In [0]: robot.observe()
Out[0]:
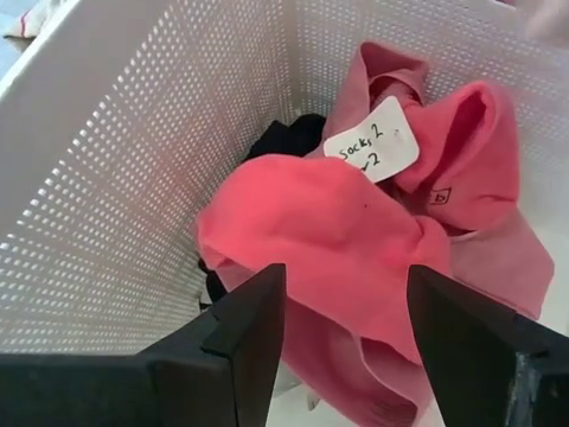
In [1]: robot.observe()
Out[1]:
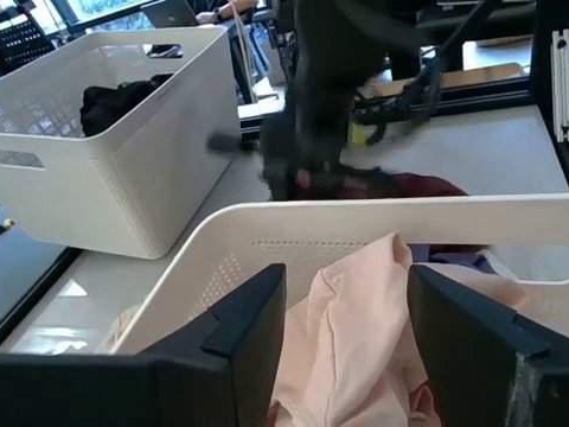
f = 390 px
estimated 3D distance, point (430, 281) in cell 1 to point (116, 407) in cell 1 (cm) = 7.3
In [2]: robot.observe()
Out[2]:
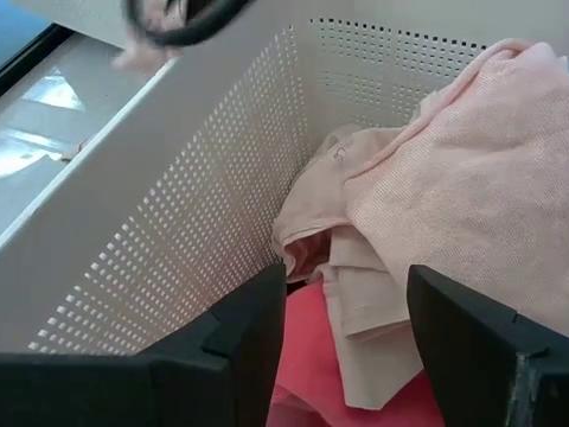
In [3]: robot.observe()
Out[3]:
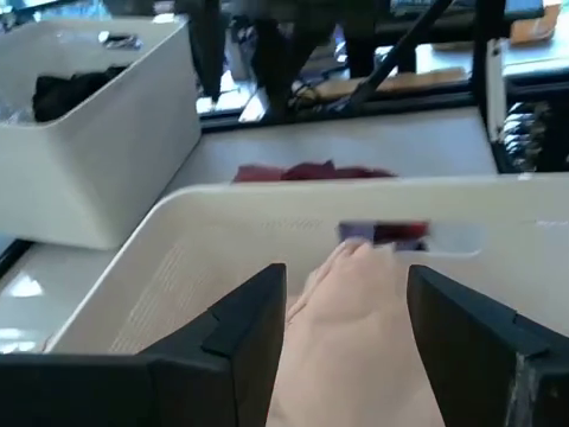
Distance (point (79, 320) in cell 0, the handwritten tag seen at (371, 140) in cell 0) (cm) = 16.3
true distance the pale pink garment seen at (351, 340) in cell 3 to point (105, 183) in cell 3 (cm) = 42.3
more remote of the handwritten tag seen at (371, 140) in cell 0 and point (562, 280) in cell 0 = point (562, 280) in cell 0
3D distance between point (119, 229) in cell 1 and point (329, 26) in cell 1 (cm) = 40.3
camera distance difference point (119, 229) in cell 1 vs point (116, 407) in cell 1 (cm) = 49.3
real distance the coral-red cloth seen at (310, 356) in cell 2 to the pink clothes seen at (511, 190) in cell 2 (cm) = 9.5
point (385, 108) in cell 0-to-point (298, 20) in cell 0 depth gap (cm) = 3.3
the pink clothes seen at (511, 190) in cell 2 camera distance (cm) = 12.4
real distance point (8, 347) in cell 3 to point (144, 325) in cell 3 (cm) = 38.1
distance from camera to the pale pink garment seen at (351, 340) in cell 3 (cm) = 21.1
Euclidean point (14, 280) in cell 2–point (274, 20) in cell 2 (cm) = 14.2
